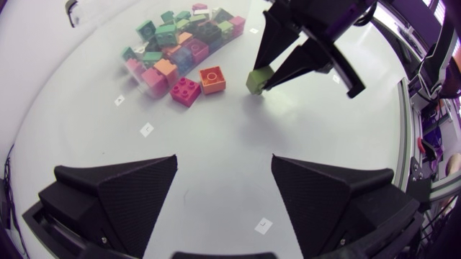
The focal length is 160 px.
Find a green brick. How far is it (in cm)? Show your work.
Position in the image: (257, 79)
Edges: (249, 72), (265, 83)
Size in pixels = sqrt((265 - 249)^2 + (83 - 72)^2) = 19 px
Real size ≈ 2.4 cm
Distance = focal length * real size / size in pixels = 160 * 2.4 / 19 = 20.2 cm
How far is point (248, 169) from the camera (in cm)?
19.0
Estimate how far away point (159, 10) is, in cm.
12.6
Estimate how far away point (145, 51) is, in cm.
15.3
